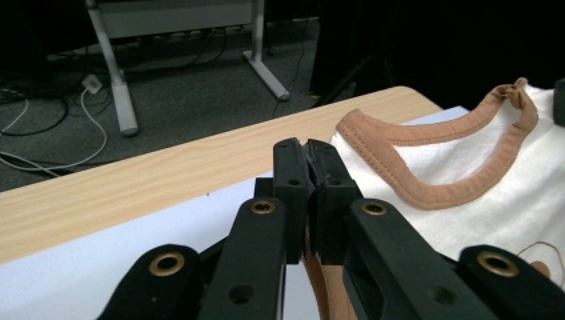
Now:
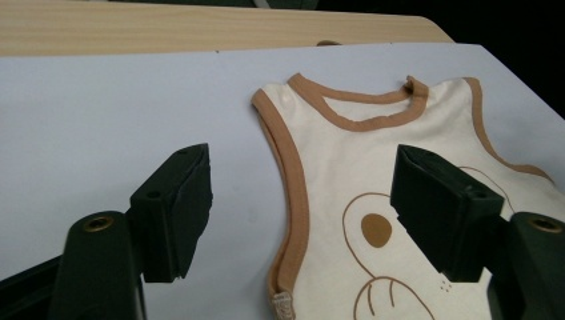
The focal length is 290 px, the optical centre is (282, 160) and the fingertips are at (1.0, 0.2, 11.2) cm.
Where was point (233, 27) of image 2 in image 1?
[223, 154]
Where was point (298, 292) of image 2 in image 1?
out of view
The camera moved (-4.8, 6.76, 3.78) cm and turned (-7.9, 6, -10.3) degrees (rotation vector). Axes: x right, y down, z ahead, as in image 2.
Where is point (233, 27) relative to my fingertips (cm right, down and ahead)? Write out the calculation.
Match in image 1: (223, 154)
Lens distortion: small
With the camera's turn undone = (223, 154) rotated by (7.9, -6, 10.3) degrees = (195, 99)
Shift in y = 99 − 27 = 72 px
Pixels from centre = 99 − 160 = -61 px
Depth = (focal length × move down − pixels from centre × move ahead) / shift = (290 × 6.76 − (-61) × 3.78) / 72 = (1960.4 − (-230.58)) / 72 = 2190.98 / 72 = 30.4 cm
Right of the camera = (x − centre x) × depth / focal length = (233 − 282) × 30.4 / 290 = -5.1 cm
Down from the camera = (y − centre y) × depth / focal length = (27 − 160) × 30.4 / 290 = -13.9 cm
Offset = (right, down, depth) − fingertips = (-5.1, -13.9, 30.4) − (1.0, 0.2, 11.2) = (-6.1, -14.1, 19.2) cm
Would closing now pinch that exact spot? no
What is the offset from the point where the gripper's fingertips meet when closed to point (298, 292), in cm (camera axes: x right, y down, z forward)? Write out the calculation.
Match in image 1: out of view, so can't triangulate
Estimated depth ≈ 15.1 cm
Right of the camera = (x − centre x) × depth / focal length = (298 − 282) × 15.1 / 290 = 0.8 cm
Down from the camera = (y − centre y) × depth / focal length = (292 − 160) × 15.1 / 290 = 6.9 cm
Offset = (right, down, depth) − fingertips = (0.8, 6.9, 15.1) − (1.0, 0.2, 11.2) = (-0.2, 6.7, 3.9) cm
Would closing now pinch that exact spot? no
